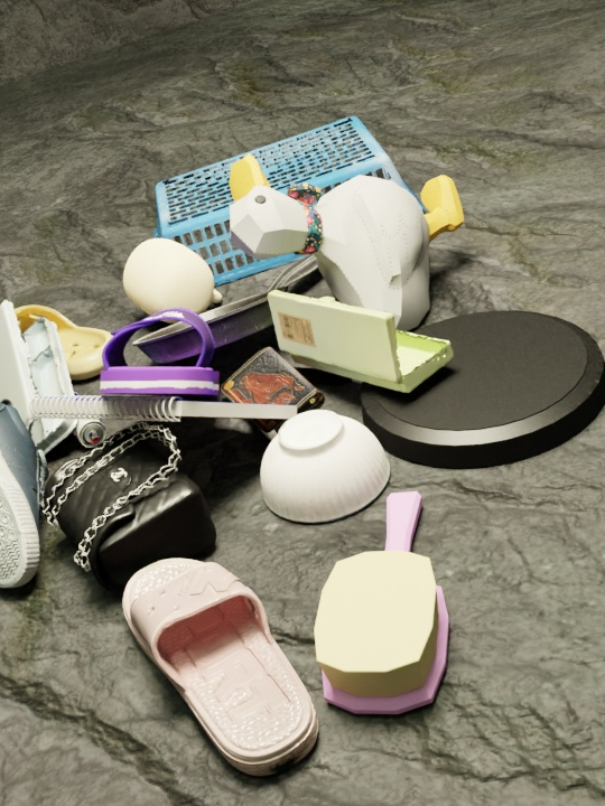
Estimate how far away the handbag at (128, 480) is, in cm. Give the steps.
Edge pixels: (47, 521), (179, 458)
Physical size ≈ 13.2 cm
Size in the image = √((179 − 47)² + (521 − 458)²) = 146 px
Focal length ≈ 1030 px
Depth = focal length × physical size / size in the image = 1030 × 13.2 / 146 = 93.1 cm
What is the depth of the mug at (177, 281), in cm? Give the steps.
Edge pixels: (121, 276), (213, 276)
Physical size ≈ 11.6 cm
Size in the image = 213 − 121 = 92 px
Depth = focal length × physical size / size in the image = 1030 × 11.6 / 92 = 129.9 cm
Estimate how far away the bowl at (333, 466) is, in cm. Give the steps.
Edge pixels: (259, 469), (391, 469)
Physical size ≈ 11.9 cm
Size in the image = 391 − 259 = 132 px
Depth = focal length × physical size / size in the image = 1030 × 11.9 / 132 = 92.9 cm
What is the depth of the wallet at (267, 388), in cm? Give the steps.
Edge pixels: (259, 351), (316, 408)
Physical size ≈ 8.5 cm
Size in the image = √((316 − 259)² + (408 − 351)²) = 81 px
Depth = focal length × physical size / size in the image = 1030 × 8.5 / 81 = 108.1 cm
